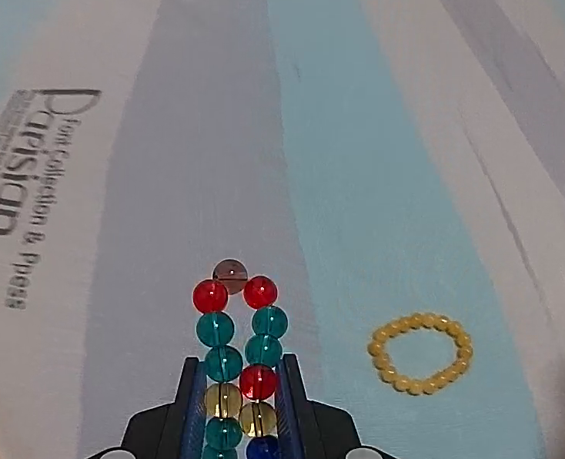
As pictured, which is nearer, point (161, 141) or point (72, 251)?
point (72, 251)

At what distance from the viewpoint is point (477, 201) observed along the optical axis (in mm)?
401

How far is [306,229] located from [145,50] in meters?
0.300

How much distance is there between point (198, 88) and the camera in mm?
452

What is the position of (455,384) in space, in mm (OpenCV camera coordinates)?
(114, 98, 281)

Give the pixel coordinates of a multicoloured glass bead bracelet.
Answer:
(243, 342)

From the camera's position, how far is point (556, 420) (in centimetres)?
27.0

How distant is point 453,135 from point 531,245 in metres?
0.145

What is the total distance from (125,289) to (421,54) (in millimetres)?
477

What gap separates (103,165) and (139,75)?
142mm

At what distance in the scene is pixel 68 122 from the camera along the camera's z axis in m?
0.399

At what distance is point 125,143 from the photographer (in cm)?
38.6

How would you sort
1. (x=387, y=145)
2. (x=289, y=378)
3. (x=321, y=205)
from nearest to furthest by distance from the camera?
(x=289, y=378) → (x=321, y=205) → (x=387, y=145)

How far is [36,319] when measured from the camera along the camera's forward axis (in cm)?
26.8

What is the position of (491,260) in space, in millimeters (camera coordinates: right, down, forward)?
(169, 23, 356)

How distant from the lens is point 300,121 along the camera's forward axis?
0.436m

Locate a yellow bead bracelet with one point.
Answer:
(420,355)

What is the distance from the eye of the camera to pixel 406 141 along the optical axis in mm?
442

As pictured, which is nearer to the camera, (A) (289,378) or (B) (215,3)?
(A) (289,378)
